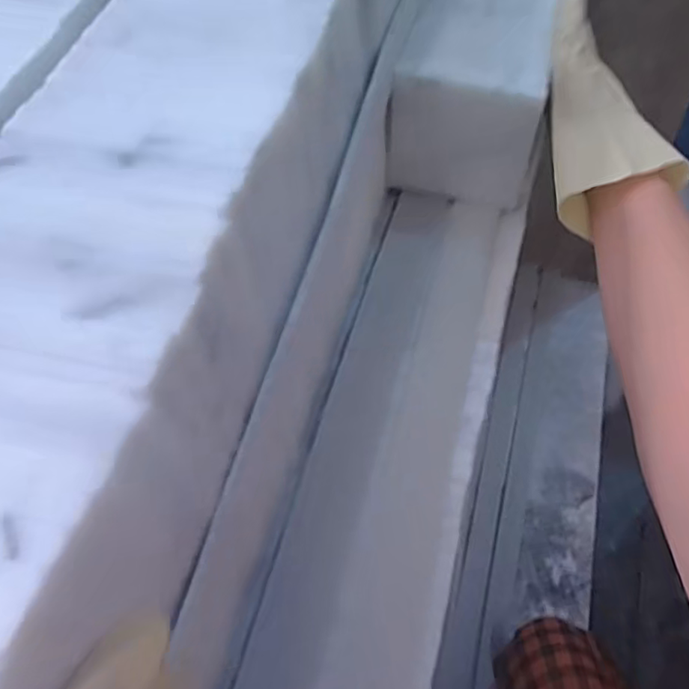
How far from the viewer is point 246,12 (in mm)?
268

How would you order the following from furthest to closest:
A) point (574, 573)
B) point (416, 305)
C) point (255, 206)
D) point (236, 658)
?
1. point (574, 573)
2. point (416, 305)
3. point (236, 658)
4. point (255, 206)

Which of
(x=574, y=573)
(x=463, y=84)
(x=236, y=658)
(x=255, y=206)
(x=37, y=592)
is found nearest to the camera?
(x=37, y=592)

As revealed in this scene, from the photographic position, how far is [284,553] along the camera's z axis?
1.170 ft

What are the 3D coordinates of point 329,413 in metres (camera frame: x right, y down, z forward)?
(-0.007, 0.043, 0.392)

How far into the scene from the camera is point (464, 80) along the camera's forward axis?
375 mm

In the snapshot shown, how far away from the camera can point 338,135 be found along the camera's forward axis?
31.7 cm

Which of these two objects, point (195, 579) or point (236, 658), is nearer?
point (195, 579)

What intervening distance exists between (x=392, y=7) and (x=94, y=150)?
218mm

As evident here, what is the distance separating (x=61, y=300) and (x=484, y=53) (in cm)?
30.9

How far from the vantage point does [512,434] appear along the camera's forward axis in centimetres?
99.5

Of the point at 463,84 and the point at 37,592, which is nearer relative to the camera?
the point at 37,592

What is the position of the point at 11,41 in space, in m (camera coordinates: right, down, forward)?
(-0.141, -0.132, 0.273)

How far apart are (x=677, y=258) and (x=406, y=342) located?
18.1 cm

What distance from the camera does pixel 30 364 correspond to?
0.661 feet

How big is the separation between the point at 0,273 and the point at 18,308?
0.055ft

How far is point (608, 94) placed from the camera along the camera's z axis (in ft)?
1.13

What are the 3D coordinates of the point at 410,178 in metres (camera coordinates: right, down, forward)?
(0.052, -0.128, 0.452)

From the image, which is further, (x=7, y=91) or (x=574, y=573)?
(x=574, y=573)

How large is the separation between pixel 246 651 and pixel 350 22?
33.2cm

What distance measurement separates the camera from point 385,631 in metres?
0.34

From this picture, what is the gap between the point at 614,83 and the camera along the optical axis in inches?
13.99

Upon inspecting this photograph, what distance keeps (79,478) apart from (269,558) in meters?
0.19
